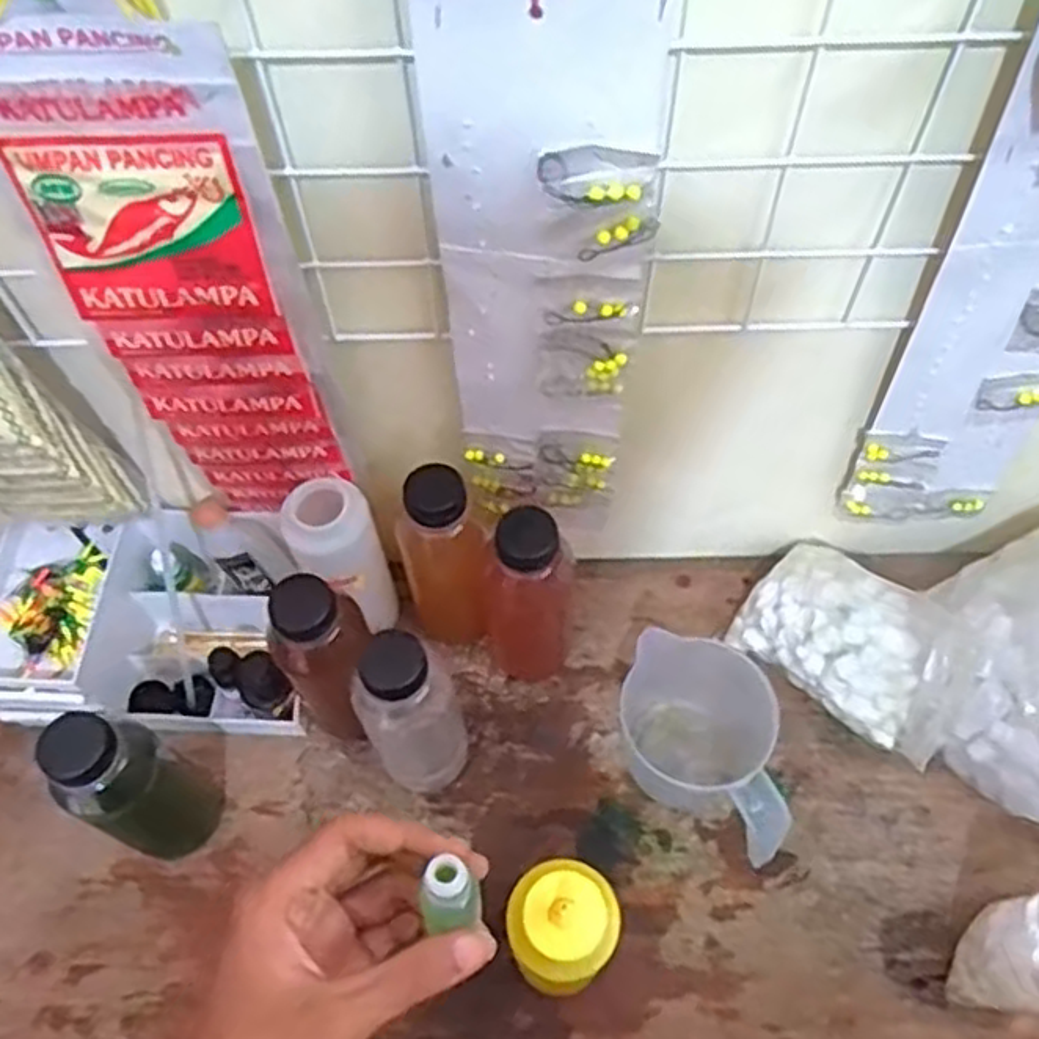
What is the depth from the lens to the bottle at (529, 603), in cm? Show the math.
Opposite edges: (533, 505), (526, 681)
Real size across the line of sight ≈ 12.5 cm
Apparent size = √((533 − 526)² + (681 − 505)²) = 176 px
Focal length ≈ 930 px
Depth = focal length × real size / apparent size = 930 × 12.5 / 176 = 66.1 cm
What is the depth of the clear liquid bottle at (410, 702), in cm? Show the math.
Opposite edges: (375, 633), (445, 788)
Real size across the line of sight ≈ 11.4 cm
Apparent size = √((445 − 375)² + (788 − 633)²) = 170 px
Depth = focal length × real size / apparent size = 930 × 11.4 / 170 = 62.4 cm
